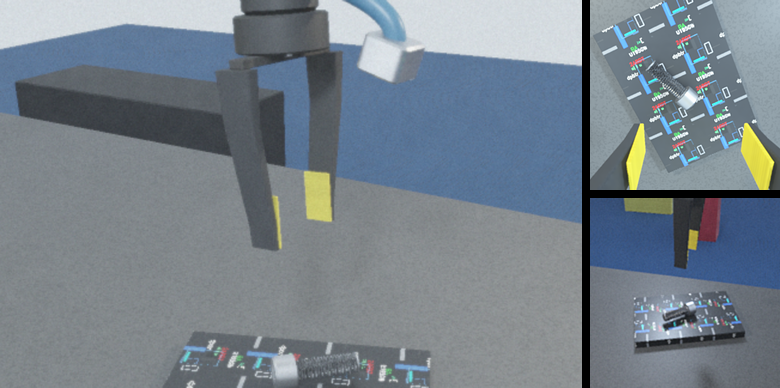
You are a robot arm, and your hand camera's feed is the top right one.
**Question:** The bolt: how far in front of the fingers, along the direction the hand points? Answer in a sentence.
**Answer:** Along the gripper's pointing direction, the bolt lies ahead of the fingertips by 0.106 metres.

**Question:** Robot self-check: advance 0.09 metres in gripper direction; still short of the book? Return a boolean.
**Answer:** True

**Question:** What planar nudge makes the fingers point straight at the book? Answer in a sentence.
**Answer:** The lateral and vertical move bringing the gripper in line with the book is 0.010 metres right and 0.018 metres up.

